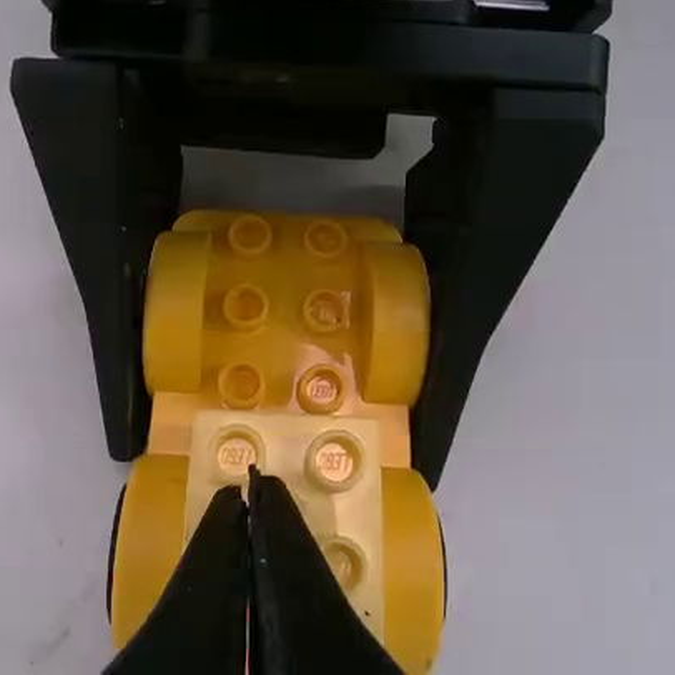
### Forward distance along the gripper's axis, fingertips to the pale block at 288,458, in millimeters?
16

